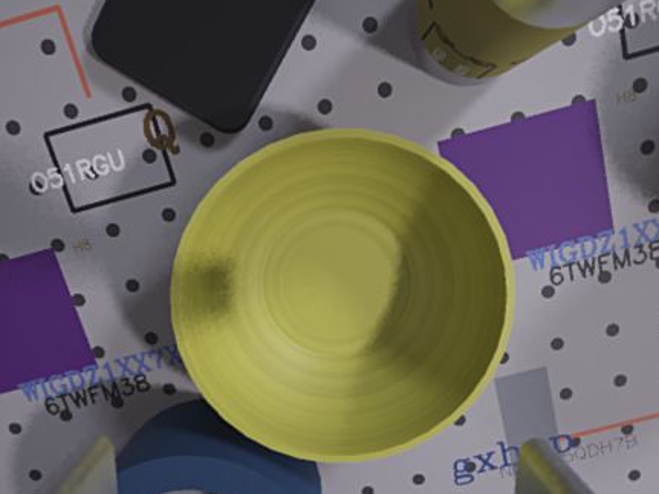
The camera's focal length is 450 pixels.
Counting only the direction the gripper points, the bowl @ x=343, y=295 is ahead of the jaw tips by 0.104 m.
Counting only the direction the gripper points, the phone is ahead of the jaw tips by 0.099 m.
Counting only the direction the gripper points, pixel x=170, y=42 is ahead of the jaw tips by 0.099 m.
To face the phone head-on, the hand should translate 0.039 m to the left and 0.141 m up.
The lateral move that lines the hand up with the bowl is 0.012 m to the right.
